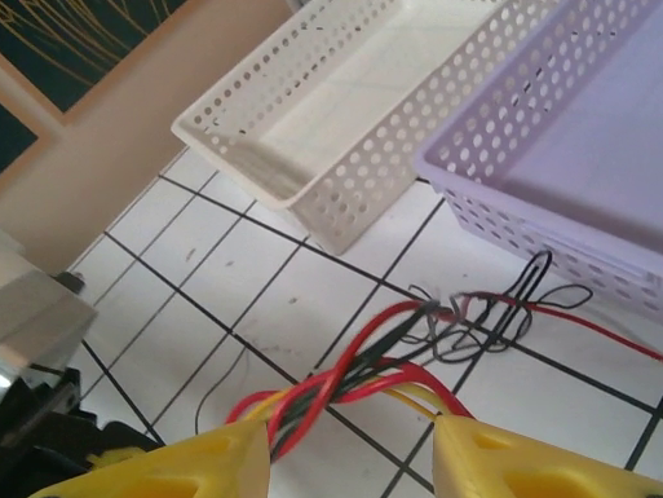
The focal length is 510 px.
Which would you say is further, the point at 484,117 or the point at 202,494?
the point at 484,117

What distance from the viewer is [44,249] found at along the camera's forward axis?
0.680 meters

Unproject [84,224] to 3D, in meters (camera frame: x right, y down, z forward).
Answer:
(-0.340, -0.034, 0.705)

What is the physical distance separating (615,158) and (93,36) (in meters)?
0.618

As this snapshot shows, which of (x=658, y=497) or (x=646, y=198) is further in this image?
(x=646, y=198)

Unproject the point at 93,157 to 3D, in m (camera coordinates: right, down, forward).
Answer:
(-0.320, -0.123, 0.691)

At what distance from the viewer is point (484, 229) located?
35.5 centimetres

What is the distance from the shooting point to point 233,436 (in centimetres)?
8.1

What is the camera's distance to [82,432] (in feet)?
0.611

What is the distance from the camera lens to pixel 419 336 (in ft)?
1.145

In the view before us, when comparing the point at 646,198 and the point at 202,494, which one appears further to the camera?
the point at 646,198

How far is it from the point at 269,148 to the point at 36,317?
462 millimetres

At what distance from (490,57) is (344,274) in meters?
0.219

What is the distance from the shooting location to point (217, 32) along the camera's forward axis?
75.7 centimetres

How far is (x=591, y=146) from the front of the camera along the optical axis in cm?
37.7

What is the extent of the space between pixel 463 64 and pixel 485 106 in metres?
0.072

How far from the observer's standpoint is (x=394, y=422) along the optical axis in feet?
1.058

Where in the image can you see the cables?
(353, 387)
